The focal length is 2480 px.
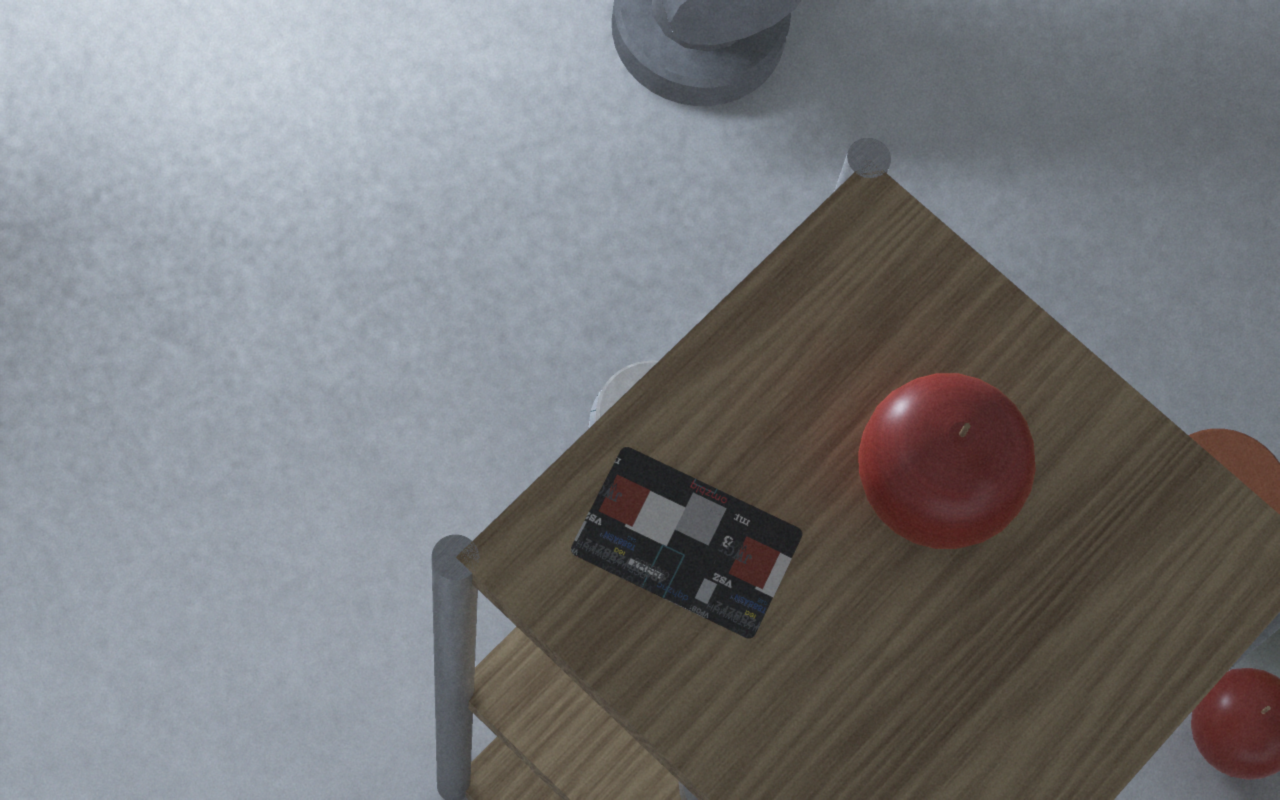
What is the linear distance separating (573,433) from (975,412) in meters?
0.592

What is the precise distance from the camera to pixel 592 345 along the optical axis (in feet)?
5.246

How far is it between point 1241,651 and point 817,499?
0.191m

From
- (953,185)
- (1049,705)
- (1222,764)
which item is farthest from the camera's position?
(953,185)

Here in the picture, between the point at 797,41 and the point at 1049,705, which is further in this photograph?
the point at 797,41

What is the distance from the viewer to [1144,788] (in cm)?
152.4

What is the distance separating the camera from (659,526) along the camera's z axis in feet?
3.462

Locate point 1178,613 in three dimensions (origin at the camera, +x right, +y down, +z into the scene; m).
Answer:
(0.230, 0.091, 1.059)

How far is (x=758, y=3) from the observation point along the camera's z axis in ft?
5.126

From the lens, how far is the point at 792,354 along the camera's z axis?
108.8cm

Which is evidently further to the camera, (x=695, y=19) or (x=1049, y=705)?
(x=695, y=19)

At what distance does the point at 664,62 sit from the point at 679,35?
6.4 centimetres

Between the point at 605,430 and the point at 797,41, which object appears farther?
the point at 797,41

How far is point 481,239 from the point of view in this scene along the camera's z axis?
1619mm

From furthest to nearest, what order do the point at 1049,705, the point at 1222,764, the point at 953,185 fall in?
the point at 953,185 → the point at 1222,764 → the point at 1049,705

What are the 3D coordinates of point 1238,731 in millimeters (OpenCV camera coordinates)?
(357, 198, 1481)

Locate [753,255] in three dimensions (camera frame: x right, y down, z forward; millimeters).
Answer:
(74, -95, 1629)

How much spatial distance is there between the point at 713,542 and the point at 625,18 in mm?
668

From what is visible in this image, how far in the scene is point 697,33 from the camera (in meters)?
1.576

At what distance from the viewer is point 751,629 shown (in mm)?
1042

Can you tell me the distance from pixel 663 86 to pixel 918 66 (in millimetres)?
179

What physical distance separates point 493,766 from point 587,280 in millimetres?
328

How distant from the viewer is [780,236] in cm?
163.5
